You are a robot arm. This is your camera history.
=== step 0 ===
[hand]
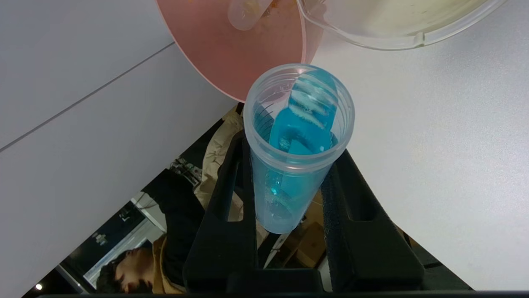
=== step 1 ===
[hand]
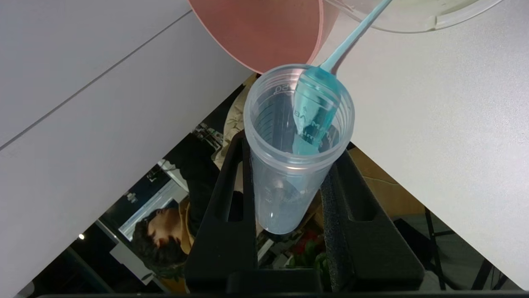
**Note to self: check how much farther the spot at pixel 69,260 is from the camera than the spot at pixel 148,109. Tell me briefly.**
2206 millimeters more distance.

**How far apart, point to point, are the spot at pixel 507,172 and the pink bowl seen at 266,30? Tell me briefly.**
Roughly 256 millimeters.

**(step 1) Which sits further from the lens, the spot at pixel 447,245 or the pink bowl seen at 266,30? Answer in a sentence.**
The spot at pixel 447,245 is further away.

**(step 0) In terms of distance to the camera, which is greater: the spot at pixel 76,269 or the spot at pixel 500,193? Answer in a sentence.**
The spot at pixel 76,269 is farther.

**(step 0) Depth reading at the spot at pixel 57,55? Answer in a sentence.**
Its depth is about 265 millimeters.

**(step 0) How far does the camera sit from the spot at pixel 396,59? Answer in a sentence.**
The depth is 217 millimeters.

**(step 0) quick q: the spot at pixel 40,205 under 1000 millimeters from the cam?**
Yes.

